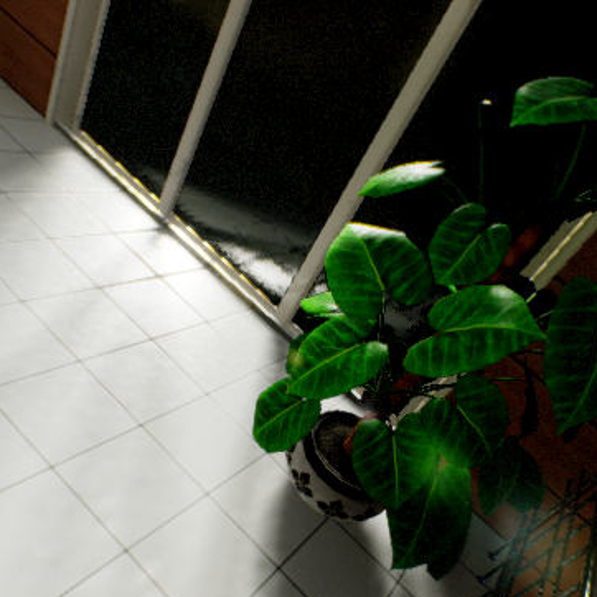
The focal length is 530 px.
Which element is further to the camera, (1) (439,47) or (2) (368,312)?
(1) (439,47)

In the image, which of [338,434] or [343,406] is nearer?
[338,434]

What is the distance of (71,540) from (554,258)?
2.72 metres

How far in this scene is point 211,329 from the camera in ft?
11.9

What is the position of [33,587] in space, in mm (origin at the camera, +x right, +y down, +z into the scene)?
(-969, 1065, 1841)

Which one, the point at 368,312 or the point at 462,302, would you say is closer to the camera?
the point at 462,302

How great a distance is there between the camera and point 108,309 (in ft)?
10.8

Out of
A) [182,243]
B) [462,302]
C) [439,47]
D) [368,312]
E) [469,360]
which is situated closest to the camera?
[469,360]

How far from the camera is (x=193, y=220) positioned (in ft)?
14.7

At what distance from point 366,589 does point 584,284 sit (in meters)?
1.81

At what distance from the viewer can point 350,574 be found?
8.18 feet

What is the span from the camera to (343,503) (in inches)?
98.4

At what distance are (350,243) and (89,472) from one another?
153cm

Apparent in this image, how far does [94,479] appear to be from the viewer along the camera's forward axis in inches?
91.2

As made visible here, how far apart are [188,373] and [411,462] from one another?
1.67m

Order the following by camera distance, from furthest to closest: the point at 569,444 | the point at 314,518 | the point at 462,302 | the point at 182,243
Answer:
the point at 182,243, the point at 569,444, the point at 314,518, the point at 462,302

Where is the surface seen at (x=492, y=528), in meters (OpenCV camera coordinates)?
(1.31, 1.56, 3.30)

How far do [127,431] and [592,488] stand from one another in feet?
8.76

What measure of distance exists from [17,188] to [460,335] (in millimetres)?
3419

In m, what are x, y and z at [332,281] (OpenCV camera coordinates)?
(0.13, -0.05, 2.00)

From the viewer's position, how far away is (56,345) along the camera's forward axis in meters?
2.87

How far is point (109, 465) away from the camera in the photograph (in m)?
2.41

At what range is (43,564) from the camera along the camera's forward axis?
192cm
